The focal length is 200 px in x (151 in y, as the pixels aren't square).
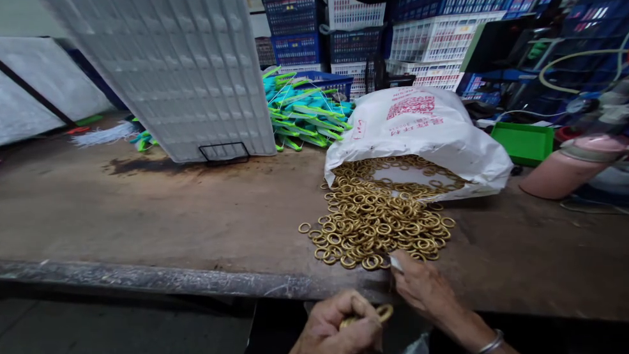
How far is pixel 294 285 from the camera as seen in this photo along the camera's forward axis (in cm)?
35.0

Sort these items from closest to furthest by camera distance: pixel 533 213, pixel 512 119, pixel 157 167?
pixel 533 213
pixel 157 167
pixel 512 119

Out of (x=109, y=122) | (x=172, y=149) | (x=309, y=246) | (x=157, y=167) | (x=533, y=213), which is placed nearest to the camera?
(x=309, y=246)

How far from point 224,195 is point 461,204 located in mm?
610

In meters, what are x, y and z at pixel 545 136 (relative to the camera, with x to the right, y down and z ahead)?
(0.770, -0.181, 0.667)

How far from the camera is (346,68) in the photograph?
7.820ft

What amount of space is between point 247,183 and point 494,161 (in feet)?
2.077

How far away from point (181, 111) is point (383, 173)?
25.19 inches

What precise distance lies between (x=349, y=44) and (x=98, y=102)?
8.078ft

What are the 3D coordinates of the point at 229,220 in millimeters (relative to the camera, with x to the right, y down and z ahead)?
(-205, 138, 485)

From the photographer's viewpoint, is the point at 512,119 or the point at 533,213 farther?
the point at 512,119

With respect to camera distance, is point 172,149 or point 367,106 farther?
point 367,106

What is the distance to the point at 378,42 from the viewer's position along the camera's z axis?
2.132m

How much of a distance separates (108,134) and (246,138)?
95.7 centimetres

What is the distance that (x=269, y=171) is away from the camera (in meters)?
0.657

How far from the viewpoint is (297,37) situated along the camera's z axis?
2215 millimetres

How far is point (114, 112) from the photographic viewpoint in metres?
1.363

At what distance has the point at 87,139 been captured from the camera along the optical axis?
0.996 m

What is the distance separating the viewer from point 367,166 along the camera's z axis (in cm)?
61.5

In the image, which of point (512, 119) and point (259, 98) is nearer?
point (259, 98)

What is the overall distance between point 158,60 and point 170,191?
0.456 meters

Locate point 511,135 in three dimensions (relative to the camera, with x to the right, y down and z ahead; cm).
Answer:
(66.6, -18.8, 67.3)

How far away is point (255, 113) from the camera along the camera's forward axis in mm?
593
